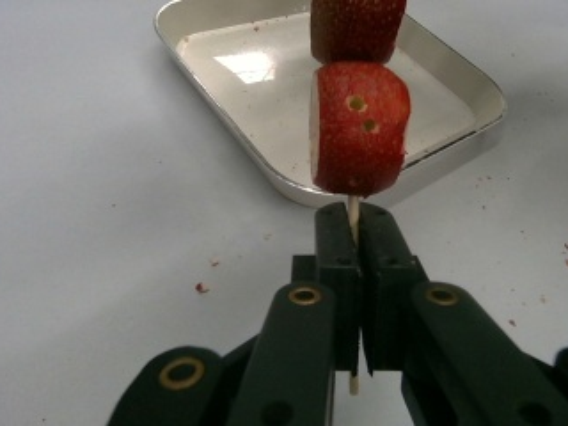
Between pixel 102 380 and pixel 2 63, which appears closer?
pixel 102 380

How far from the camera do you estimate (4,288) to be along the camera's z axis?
129mm

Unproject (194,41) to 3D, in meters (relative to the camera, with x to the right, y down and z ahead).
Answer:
(-0.049, -0.095, 0.217)

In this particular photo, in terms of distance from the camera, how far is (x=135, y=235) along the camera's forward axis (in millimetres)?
145

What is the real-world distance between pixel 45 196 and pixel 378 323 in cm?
13.5

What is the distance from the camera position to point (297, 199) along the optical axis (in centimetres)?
15.6

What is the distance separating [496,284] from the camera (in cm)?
15.3

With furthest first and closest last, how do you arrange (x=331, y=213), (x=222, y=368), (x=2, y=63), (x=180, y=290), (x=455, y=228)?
1. (x=2, y=63)
2. (x=455, y=228)
3. (x=180, y=290)
4. (x=331, y=213)
5. (x=222, y=368)

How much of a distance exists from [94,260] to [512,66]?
28.5 centimetres

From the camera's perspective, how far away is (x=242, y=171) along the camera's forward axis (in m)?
0.170

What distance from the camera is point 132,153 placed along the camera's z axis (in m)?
0.168

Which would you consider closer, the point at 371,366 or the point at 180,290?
the point at 371,366

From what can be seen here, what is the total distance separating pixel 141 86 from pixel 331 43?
13.4cm

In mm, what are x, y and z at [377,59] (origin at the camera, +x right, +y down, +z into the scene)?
(22, -36, 89)

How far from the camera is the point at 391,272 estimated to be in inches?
2.84

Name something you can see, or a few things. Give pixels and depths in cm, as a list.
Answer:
- thin wooden skewer (352, 212): 9.3 cm

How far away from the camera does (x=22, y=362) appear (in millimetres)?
117

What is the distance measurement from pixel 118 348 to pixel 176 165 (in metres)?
0.077
